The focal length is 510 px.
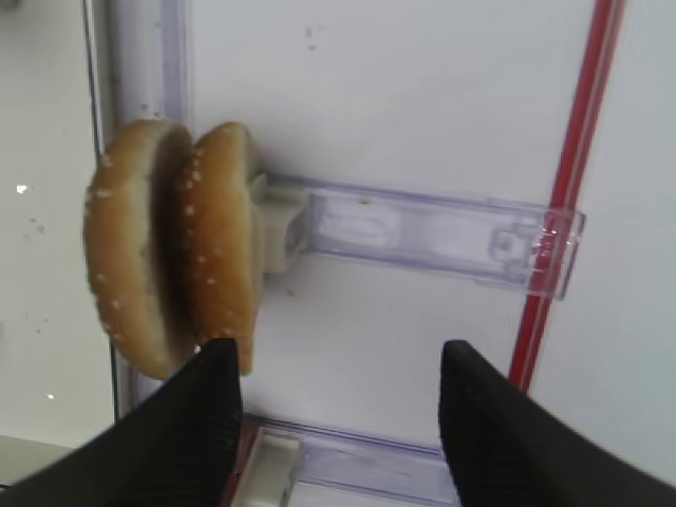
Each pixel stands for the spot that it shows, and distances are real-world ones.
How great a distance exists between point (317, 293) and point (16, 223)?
14.5 cm

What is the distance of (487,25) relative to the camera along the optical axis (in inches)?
7.59

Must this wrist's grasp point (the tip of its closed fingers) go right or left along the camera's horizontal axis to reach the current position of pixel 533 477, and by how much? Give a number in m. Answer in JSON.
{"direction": "right", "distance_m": 0.025}

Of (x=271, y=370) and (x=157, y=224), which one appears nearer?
(x=157, y=224)

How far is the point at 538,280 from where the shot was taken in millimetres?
223

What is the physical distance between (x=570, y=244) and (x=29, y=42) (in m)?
0.240

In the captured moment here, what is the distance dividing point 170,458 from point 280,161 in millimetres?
157

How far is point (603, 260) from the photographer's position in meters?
0.217

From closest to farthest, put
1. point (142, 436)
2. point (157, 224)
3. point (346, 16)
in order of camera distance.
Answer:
point (142, 436), point (157, 224), point (346, 16)

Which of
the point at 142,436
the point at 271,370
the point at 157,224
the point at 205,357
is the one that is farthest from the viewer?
the point at 271,370

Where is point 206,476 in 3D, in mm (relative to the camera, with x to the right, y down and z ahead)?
(-25, 44, 95)

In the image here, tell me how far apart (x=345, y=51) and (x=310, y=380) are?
0.504 ft

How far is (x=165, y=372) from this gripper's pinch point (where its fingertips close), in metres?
0.065

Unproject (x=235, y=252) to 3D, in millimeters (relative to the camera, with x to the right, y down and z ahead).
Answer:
(-30, 4, 147)

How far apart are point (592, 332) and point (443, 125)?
113 mm

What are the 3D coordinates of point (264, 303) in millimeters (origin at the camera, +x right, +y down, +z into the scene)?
(-36, 31, 244)

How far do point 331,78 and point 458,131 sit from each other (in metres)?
0.055

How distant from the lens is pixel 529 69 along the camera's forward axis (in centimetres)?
19.6

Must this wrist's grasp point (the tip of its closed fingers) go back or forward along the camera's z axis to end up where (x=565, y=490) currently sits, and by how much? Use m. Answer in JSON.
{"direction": "back", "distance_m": 0.056}

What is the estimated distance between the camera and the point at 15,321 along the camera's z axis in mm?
262

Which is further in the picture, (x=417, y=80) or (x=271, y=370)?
(x=271, y=370)

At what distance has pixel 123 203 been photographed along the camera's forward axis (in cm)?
13.8

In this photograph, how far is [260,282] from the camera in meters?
0.166

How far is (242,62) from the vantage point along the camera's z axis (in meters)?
0.208

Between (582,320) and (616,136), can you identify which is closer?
(616,136)

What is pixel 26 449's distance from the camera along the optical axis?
0.936ft

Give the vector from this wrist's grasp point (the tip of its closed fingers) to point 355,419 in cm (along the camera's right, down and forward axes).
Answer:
(0.7, 5.8, 13.9)
